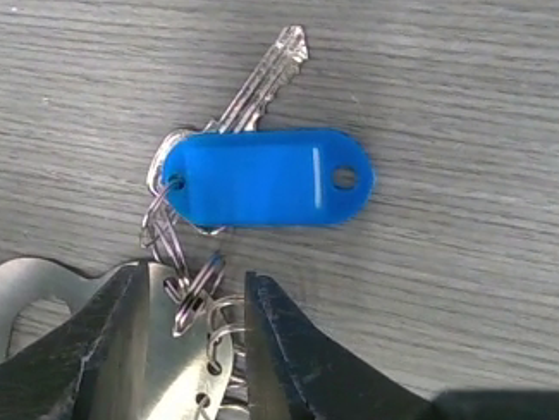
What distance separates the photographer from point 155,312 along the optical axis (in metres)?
0.172

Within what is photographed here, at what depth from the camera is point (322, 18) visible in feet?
0.473

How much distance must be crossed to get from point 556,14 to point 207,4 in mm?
71

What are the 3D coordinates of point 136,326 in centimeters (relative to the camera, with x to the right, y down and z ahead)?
(-2.8, 2.2, 12.8)

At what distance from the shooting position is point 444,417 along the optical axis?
3.7 centimetres

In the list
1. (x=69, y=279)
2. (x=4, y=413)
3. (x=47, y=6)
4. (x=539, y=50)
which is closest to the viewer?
(x=4, y=413)

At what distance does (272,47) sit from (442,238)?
0.183ft

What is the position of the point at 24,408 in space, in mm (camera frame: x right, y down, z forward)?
(-28, 22, 71)

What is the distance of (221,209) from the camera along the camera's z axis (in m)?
0.152

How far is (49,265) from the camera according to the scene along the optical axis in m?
0.179

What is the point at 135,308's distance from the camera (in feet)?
0.406

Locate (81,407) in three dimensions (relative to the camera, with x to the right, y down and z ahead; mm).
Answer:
(-22, 22, 74)

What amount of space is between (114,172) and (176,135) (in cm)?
2.0

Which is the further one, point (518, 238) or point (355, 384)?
point (518, 238)

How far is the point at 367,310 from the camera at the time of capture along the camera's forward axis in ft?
0.527

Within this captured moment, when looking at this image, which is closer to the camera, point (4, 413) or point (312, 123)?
point (4, 413)

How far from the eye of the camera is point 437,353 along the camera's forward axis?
160mm

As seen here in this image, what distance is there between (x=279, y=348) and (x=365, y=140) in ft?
0.211

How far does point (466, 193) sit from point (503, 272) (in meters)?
0.019

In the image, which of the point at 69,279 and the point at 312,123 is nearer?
the point at 312,123

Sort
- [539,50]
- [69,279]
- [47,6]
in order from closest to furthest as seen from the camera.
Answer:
[539,50] < [47,6] < [69,279]

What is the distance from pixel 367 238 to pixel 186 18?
0.064 meters

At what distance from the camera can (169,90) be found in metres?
0.156
